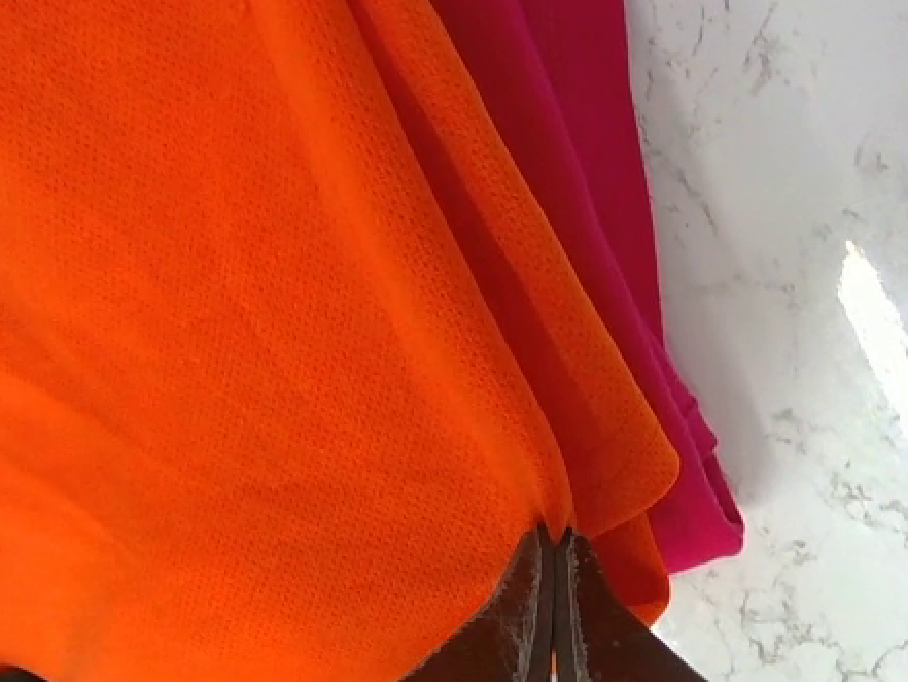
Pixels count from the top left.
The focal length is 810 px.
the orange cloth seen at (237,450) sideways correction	Left 7.2 centimeters.
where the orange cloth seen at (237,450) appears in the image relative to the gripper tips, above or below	Above.
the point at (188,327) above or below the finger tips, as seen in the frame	Above.
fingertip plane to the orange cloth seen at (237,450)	3.6 centimeters.
